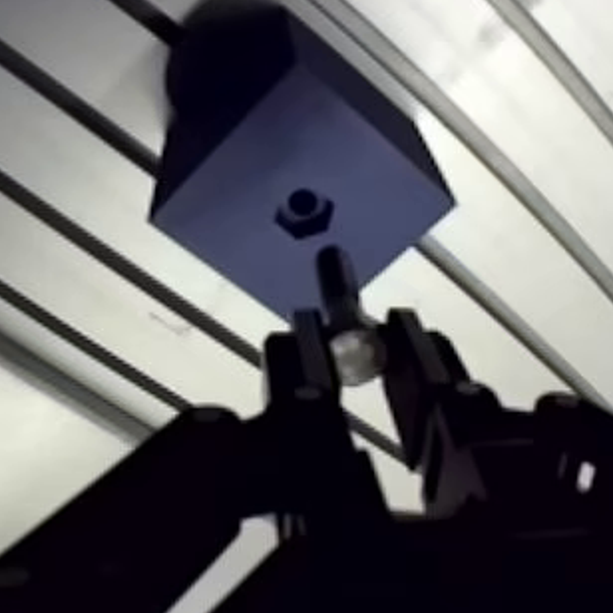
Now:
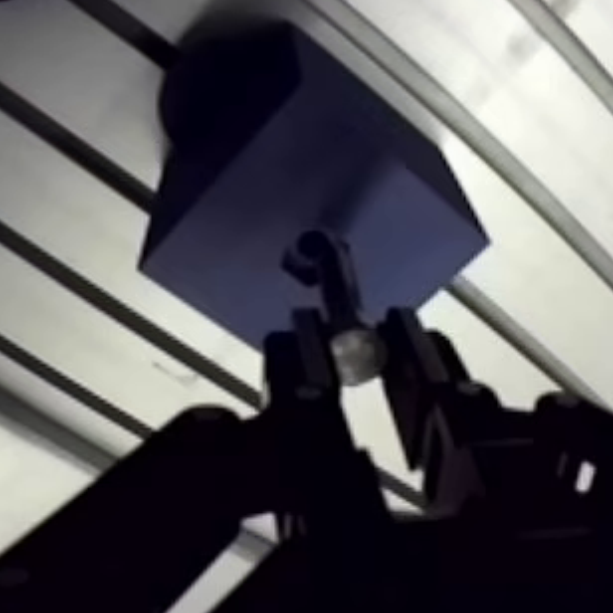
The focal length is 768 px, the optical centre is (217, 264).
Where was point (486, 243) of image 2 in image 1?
[453, 205]
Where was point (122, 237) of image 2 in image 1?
[128, 197]
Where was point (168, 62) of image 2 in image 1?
[174, 41]
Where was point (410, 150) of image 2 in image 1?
[390, 126]
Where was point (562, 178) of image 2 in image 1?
[525, 152]
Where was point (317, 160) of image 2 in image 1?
[307, 128]
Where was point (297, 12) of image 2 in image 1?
out of view
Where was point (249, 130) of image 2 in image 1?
[249, 101]
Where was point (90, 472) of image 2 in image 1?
[88, 417]
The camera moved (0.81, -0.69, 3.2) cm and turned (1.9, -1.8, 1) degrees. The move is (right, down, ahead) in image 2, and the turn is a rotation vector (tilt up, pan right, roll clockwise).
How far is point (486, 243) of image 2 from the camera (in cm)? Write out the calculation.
In image 1: (453, 205)
Lens distortion: too large to triangulate
Depth by eye ~ 21.5 cm
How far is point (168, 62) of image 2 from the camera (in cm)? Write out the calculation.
In image 1: (174, 41)
Lens distortion: too large to triangulate
Depth by eye ~ 26.8 cm
